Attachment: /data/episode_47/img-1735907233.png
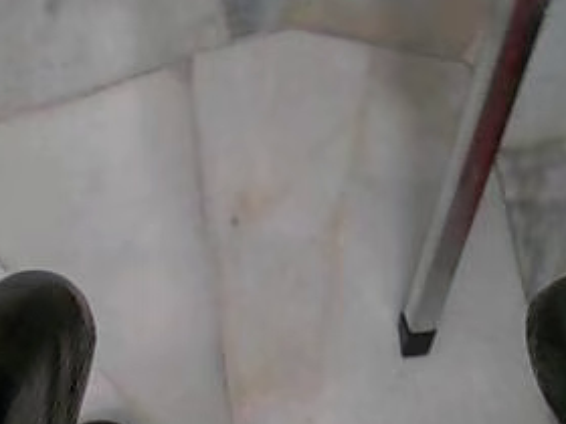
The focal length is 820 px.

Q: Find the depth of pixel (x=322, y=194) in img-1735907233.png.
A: 26.1 inches
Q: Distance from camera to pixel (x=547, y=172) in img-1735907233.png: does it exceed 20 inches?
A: yes
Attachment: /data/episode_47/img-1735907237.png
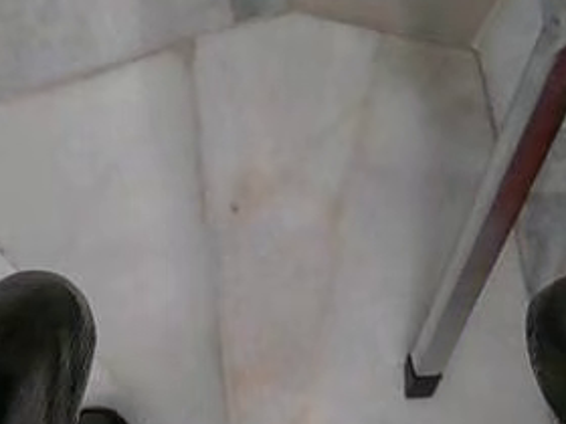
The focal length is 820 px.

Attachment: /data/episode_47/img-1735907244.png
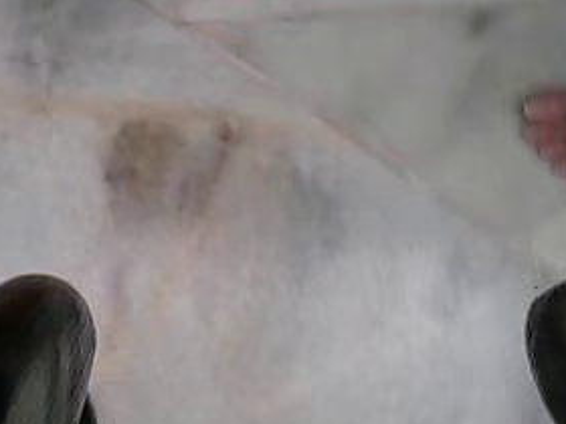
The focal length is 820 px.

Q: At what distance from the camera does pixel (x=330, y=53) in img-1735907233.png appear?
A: 26.9 inches
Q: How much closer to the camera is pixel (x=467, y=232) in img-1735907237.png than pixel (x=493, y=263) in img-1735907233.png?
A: 6.7 inches
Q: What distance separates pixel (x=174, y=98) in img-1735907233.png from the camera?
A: 26.0 inches
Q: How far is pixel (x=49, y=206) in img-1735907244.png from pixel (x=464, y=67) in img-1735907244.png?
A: 14.1 inches
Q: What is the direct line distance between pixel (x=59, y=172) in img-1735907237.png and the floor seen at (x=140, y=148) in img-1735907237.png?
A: 2.6 inches
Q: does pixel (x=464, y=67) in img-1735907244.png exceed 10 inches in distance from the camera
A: yes
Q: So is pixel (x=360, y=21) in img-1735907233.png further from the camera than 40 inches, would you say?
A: no
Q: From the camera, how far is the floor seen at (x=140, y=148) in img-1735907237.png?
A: 25.3 inches
